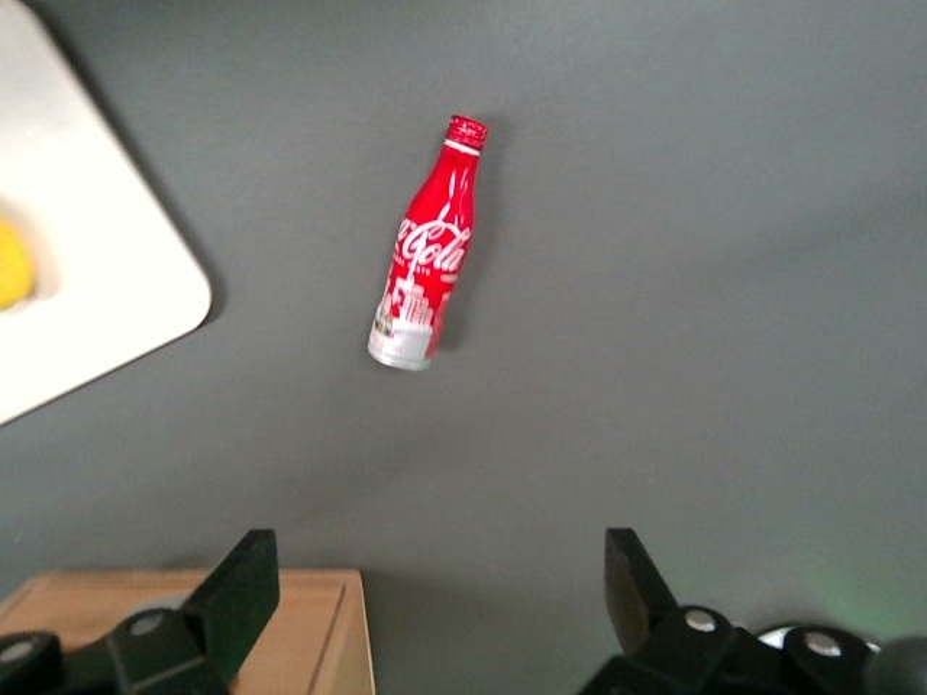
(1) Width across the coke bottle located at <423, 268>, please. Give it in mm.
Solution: 50 mm.
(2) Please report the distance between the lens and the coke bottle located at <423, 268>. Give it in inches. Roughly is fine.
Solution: 16 in.
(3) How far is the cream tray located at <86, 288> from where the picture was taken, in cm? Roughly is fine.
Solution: 43 cm.
